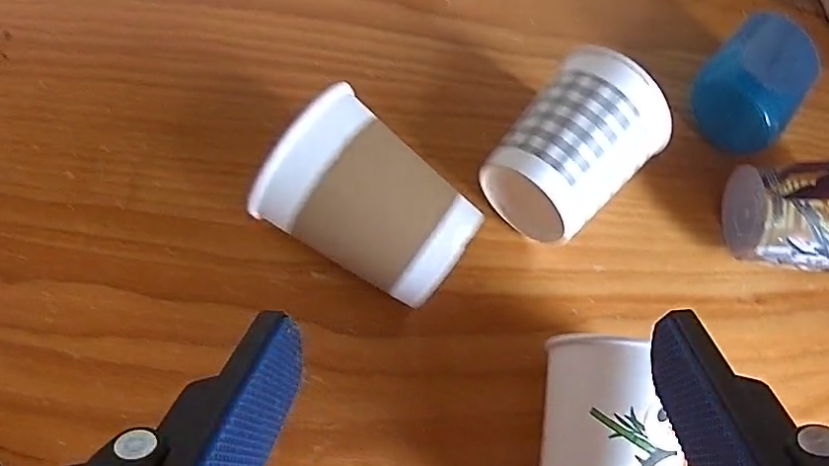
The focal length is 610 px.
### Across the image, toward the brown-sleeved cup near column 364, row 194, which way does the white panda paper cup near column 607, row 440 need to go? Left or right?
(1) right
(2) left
(2)

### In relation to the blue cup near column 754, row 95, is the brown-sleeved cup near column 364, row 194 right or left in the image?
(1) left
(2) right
(1)

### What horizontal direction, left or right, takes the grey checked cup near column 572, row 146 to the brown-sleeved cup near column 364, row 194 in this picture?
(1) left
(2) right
(1)

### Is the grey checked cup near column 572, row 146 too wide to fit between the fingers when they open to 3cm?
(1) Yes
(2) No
(1)

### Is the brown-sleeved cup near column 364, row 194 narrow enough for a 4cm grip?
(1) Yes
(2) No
(2)

